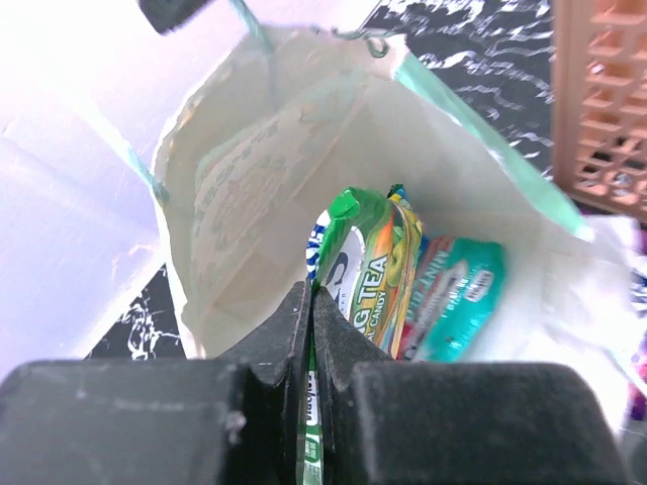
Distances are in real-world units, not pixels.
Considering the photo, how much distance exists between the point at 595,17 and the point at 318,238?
186 mm

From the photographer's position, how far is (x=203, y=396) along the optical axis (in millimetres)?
32

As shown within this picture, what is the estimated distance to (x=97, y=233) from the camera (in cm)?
51.7

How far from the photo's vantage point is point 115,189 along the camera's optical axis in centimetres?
50.4

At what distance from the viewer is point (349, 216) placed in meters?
0.15

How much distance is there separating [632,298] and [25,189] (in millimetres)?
588

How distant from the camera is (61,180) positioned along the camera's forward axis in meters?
0.46

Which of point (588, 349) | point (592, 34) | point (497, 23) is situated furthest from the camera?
point (497, 23)

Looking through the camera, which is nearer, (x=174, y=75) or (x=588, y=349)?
(x=588, y=349)

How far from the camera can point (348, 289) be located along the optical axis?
6.19 inches

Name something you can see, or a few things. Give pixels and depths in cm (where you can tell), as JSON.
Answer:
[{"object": "bag", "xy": [254, 172]}, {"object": "teal packet", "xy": [457, 295]}, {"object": "green-and-white snack packet", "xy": [366, 261], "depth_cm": 16.4}]

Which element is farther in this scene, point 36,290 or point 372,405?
point 36,290

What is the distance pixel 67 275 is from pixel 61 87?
23.7cm

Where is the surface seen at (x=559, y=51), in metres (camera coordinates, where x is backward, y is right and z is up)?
(-0.226, 0.141, 0.112)

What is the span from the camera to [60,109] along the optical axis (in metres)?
0.43

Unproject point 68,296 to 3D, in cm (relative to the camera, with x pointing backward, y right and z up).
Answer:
(-53.3, -33.6, -7.0)

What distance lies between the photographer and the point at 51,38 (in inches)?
15.61

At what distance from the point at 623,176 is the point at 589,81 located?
0.10 m
